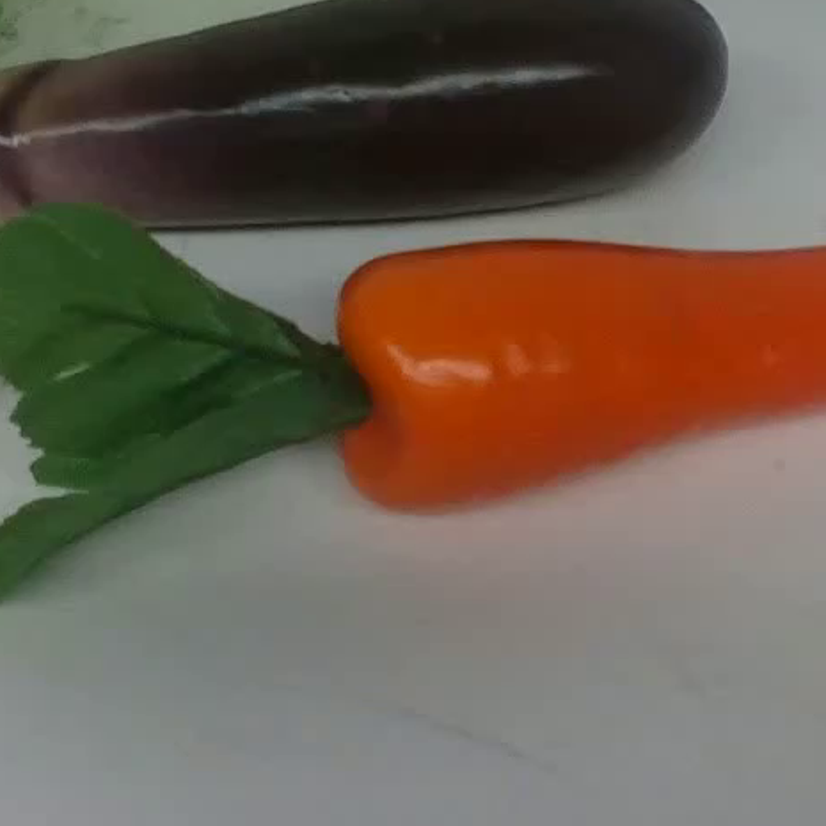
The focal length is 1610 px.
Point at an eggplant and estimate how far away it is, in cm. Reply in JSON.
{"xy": [464, 95], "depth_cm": 29.2}
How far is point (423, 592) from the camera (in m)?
0.25
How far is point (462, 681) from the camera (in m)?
0.24
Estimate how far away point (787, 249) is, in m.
0.32
